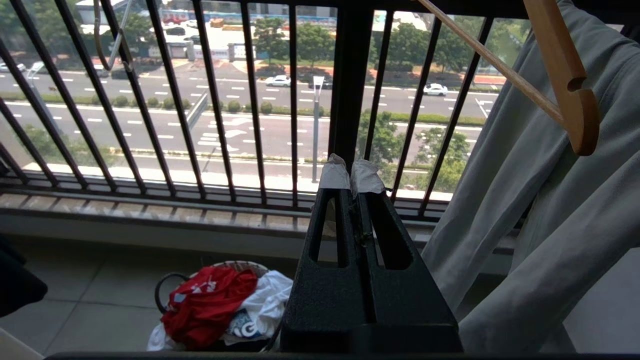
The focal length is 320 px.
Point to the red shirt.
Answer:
(207, 302)

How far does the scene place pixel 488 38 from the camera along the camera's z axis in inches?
35.86

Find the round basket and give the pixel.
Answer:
[256, 268]
